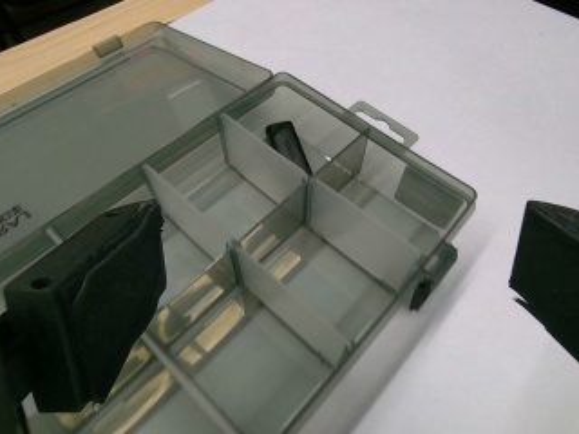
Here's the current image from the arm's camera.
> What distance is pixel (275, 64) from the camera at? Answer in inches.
Maybe 11.5 in.
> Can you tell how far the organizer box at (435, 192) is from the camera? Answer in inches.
Maybe 7.6 in.
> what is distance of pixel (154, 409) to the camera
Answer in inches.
That's 6.5 in.
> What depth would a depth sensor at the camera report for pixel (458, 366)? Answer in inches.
That's 6.9 in.
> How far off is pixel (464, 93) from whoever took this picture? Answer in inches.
Close to 11.0 in.
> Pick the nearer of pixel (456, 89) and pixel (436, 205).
Pixel (436, 205) is in front.
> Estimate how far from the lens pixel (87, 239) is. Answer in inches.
The camera is 3.1 in from pixel (87, 239).
